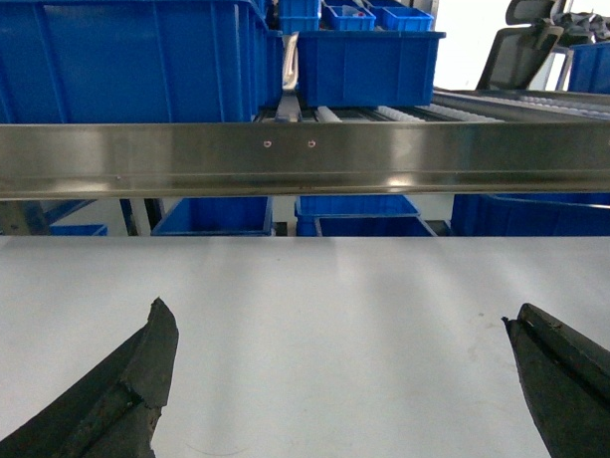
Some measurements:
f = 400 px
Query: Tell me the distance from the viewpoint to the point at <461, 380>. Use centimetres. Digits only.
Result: 39.5
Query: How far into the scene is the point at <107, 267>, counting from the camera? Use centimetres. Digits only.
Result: 56.2
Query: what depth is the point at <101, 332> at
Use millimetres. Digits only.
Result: 456
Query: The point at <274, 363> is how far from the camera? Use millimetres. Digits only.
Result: 413
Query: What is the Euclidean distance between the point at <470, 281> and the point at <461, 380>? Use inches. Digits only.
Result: 6.9
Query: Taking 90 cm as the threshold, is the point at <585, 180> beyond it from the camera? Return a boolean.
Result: false
